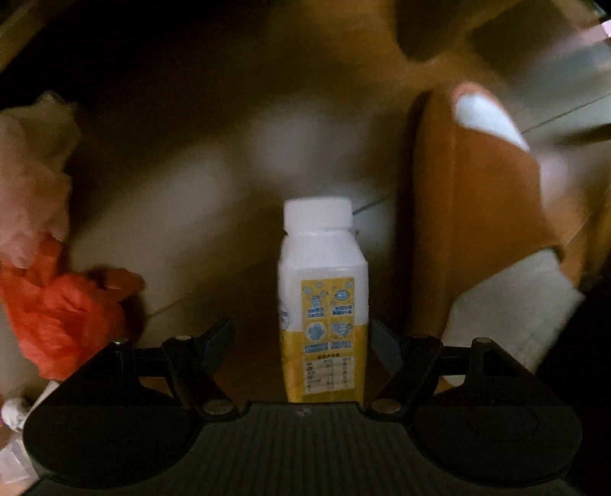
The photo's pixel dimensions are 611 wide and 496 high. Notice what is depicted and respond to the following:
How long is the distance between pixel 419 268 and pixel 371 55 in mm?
157

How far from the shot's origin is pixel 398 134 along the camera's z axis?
17.6 cm

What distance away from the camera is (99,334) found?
0.448ft

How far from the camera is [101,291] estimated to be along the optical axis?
147mm

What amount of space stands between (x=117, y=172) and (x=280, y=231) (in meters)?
0.118

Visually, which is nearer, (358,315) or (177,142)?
(358,315)

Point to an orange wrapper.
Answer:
(57,316)

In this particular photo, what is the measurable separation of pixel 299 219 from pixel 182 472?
0.359 ft

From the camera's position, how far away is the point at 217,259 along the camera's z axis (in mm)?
171

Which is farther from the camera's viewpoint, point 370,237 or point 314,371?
point 370,237

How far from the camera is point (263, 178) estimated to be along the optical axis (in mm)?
169

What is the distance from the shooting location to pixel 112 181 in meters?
0.158

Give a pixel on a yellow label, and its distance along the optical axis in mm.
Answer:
[323, 301], 118 mm

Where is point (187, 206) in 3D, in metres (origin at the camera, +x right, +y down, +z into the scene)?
(-0.071, -0.028, 0.165)

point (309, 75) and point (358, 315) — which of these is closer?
point (358, 315)

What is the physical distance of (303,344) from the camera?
11.8 centimetres

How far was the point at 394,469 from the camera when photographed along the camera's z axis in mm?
41

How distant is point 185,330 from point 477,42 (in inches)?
13.90

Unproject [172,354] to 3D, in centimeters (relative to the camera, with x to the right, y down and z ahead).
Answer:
(-4.1, 3.3, 8.1)
